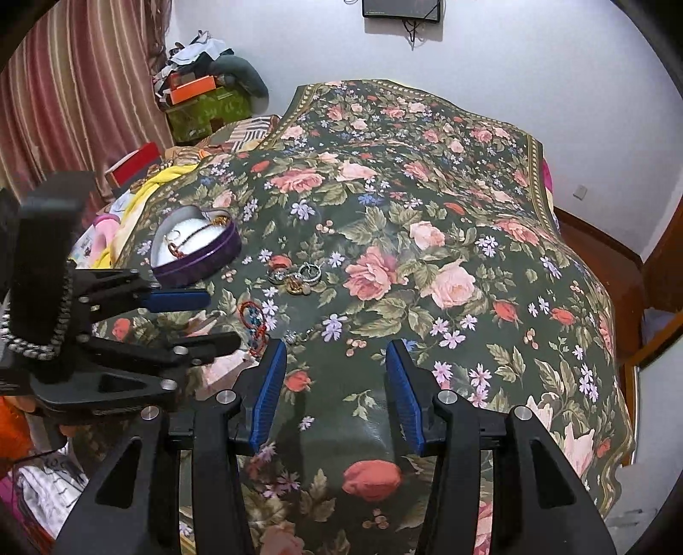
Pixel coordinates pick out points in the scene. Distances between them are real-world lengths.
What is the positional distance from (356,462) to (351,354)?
0.235 ft

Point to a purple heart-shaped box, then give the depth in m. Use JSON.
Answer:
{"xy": [200, 260], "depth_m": 0.229}

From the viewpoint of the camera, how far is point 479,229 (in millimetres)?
223

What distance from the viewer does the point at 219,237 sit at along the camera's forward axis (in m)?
0.234

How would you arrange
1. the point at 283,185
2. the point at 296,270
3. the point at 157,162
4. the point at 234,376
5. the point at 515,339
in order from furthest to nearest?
the point at 157,162, the point at 283,185, the point at 296,270, the point at 234,376, the point at 515,339

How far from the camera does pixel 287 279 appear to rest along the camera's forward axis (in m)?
0.240

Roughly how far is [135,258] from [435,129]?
0.696 metres

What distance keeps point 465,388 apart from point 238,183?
34.9 cm

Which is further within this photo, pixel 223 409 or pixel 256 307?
pixel 256 307

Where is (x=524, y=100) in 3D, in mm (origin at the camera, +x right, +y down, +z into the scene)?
(1004, -953, 844)

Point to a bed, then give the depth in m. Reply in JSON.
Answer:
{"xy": [427, 205], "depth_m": 0.254}

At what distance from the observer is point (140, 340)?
19.0 centimetres

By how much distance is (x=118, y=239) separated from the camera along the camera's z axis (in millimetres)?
355

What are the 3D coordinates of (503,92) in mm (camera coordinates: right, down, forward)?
(888, -989, 886)

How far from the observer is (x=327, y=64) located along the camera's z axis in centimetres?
115.8

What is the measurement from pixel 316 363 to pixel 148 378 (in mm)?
109

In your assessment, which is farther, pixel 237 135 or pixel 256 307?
pixel 237 135

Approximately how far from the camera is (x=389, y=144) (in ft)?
1.511

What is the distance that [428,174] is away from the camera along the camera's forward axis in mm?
392
